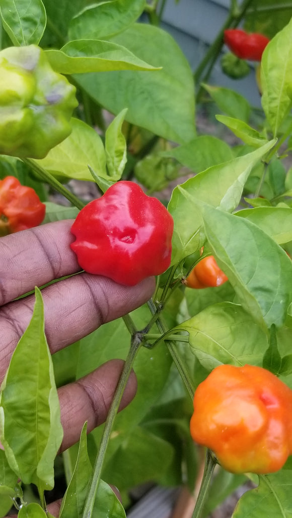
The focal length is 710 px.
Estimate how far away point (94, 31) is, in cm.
31.1
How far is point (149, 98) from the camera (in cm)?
38.8
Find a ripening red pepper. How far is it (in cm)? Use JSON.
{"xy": [124, 234], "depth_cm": 30.2}
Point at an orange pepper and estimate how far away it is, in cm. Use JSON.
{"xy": [206, 274], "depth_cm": 32.4}
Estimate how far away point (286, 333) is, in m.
0.28
